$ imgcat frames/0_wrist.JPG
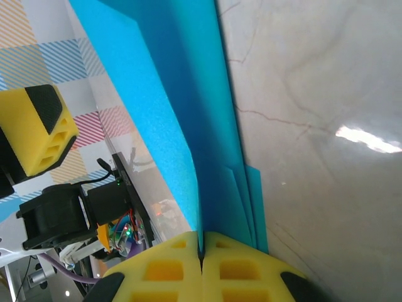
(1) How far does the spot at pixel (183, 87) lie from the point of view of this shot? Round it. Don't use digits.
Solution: seven centimetres
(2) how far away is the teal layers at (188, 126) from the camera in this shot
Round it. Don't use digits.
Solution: seven centimetres
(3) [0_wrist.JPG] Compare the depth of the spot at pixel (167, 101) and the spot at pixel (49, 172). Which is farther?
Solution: the spot at pixel (49, 172)
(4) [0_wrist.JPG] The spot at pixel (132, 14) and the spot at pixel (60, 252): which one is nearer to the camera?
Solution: the spot at pixel (132, 14)
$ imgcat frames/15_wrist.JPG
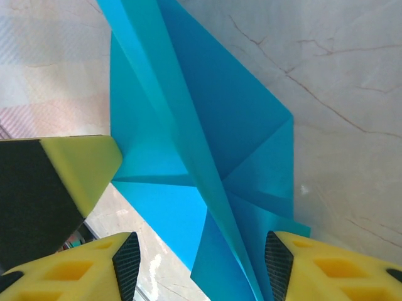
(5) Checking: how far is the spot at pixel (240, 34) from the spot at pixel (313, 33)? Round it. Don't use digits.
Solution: three centimetres
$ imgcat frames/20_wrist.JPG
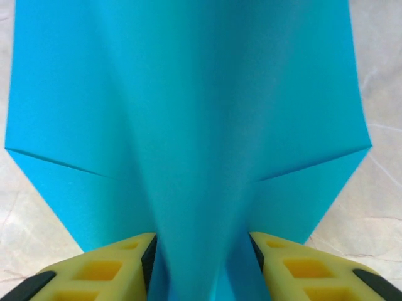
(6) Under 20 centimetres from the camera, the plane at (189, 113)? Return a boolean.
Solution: true
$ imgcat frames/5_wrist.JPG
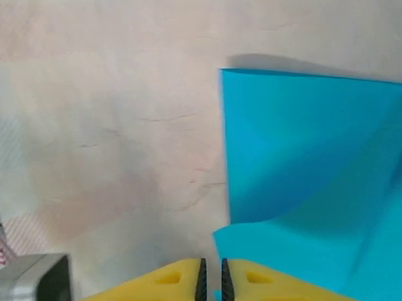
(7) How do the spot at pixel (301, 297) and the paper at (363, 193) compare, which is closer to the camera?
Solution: the spot at pixel (301, 297)
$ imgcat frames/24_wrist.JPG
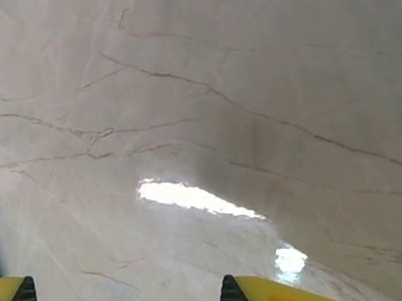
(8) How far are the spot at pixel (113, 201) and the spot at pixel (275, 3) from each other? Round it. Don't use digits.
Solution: six centimetres
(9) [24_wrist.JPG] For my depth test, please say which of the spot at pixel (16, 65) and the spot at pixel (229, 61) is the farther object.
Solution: the spot at pixel (16, 65)
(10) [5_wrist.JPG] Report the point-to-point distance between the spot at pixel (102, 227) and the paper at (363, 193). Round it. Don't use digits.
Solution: twenty-one centimetres
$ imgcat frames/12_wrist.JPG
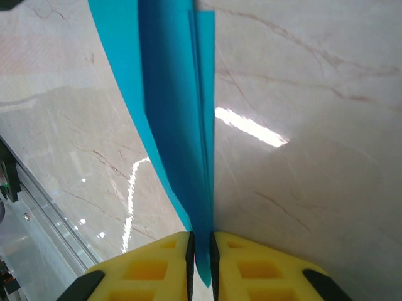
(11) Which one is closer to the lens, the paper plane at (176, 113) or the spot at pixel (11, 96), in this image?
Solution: the paper plane at (176, 113)
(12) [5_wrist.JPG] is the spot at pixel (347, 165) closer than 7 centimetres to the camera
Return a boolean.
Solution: false
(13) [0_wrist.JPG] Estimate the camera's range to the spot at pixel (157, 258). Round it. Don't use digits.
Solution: seven centimetres
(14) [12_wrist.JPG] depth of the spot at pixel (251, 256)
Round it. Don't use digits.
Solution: seven centimetres
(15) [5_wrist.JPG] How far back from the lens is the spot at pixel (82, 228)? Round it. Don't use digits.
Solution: thirty-one centimetres
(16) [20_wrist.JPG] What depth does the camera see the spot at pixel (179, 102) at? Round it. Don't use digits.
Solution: seven centimetres
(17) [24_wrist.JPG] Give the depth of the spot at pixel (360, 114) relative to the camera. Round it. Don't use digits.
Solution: ten centimetres
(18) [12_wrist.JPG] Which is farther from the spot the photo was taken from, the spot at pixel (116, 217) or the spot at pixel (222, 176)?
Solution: the spot at pixel (116, 217)
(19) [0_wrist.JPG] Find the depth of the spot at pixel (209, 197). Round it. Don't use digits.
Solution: eight centimetres
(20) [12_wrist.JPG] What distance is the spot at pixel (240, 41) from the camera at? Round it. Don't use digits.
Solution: six centimetres
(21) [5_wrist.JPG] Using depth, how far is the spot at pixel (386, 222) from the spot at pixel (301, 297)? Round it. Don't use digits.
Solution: six centimetres
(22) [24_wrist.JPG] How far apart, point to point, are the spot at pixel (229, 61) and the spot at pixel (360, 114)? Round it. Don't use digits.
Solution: three centimetres
